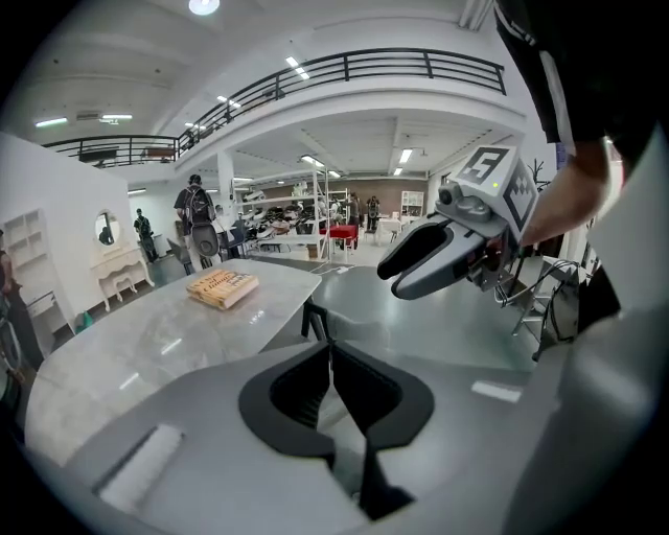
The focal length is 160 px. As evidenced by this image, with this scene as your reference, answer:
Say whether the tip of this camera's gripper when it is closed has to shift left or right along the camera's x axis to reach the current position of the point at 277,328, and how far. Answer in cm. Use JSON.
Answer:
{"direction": "left", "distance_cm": 14.0}

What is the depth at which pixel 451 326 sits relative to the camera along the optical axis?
120.2 centimetres

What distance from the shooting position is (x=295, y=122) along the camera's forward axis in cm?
194.9

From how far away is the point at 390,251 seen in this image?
190 millimetres

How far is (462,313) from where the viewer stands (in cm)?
132.2

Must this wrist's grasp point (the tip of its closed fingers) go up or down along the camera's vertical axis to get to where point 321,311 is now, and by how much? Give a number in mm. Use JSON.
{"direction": "down", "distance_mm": 142}

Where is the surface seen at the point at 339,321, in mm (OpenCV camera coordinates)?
(35, 216, 567)

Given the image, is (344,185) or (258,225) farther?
(344,185)

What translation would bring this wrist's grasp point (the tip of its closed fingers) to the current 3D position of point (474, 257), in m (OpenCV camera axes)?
(0.127, -0.059, 0.007)

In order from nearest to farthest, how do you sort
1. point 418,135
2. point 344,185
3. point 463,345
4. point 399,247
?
1. point 399,247
2. point 463,345
3. point 418,135
4. point 344,185

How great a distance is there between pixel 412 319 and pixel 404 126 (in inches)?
141.20

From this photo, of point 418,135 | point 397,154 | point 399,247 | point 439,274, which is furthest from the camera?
point 397,154

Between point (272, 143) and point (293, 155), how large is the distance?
0.992 m

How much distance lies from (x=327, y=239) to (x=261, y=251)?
5.907 ft

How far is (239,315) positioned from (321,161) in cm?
529.0

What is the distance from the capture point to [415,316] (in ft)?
4.617

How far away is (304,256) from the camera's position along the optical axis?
3.096 m

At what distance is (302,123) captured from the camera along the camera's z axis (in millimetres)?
2011

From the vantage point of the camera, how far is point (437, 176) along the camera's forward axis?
4.842 meters

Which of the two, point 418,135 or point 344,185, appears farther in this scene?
point 344,185

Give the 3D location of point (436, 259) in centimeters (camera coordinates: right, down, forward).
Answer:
(9.9, -0.4, 13.0)

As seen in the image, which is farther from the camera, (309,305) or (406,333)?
(406,333)

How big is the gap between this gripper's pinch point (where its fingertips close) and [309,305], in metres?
0.573

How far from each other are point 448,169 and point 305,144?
4805 millimetres

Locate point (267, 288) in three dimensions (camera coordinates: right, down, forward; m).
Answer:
(-0.231, 0.093, 0.554)

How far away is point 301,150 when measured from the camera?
12.587 ft

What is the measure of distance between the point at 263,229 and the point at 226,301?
10.259 ft
